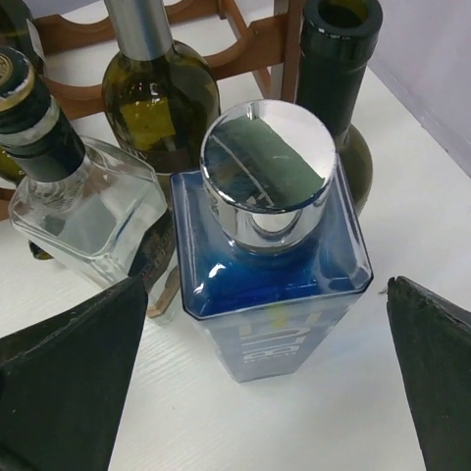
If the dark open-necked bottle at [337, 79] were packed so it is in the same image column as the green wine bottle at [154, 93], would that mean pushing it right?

no

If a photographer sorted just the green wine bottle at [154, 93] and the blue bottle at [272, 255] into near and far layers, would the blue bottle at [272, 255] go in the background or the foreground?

the foreground

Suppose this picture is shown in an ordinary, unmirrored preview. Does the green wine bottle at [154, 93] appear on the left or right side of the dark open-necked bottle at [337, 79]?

left

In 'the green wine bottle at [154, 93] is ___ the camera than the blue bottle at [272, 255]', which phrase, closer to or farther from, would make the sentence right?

farther from

